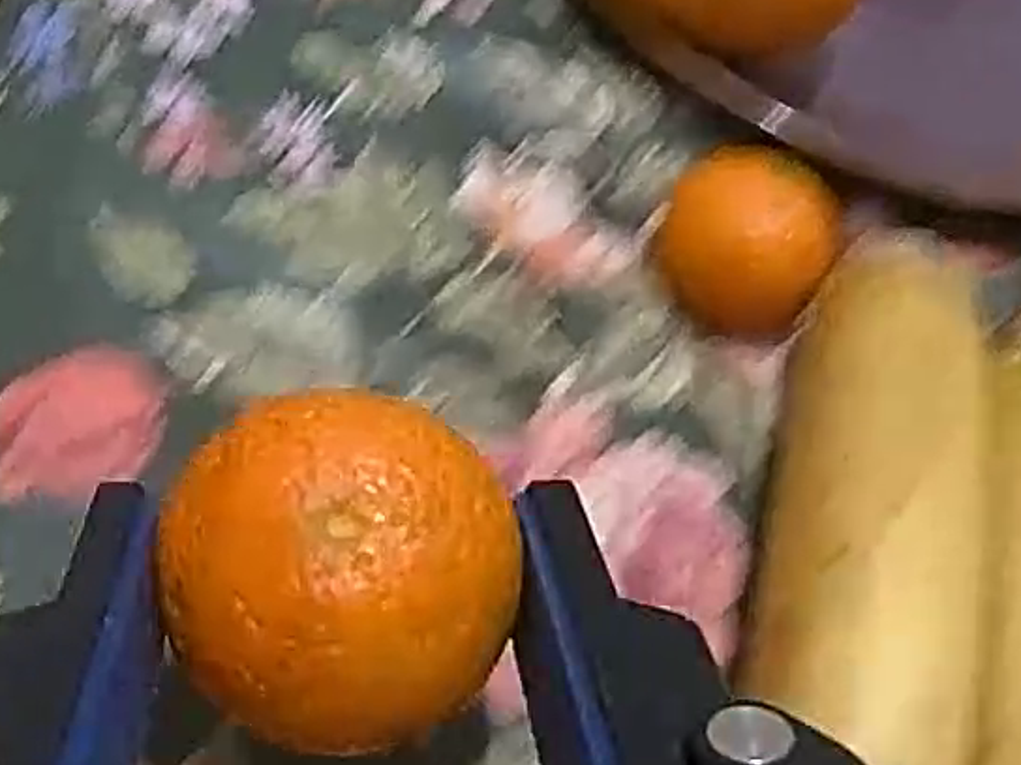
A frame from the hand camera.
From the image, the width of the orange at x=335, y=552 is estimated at 3.4 cm.
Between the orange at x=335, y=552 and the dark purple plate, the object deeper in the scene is the dark purple plate.
